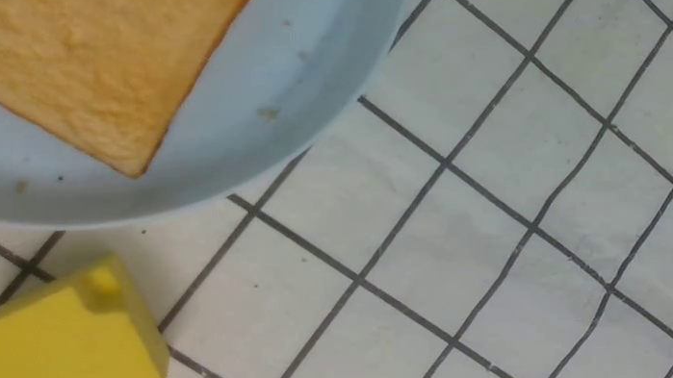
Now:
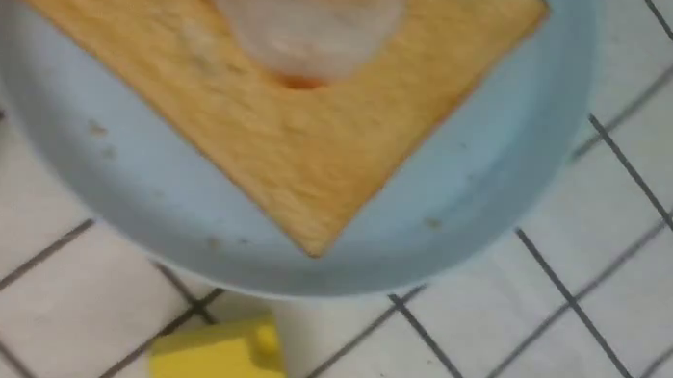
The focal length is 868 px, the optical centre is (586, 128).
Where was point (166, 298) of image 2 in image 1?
out of view
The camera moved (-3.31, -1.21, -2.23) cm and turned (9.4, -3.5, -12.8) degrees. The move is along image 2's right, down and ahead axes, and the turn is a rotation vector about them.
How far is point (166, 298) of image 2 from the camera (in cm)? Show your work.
In image 1: out of view, so can't triangulate
Depth ≈ 28.1 cm
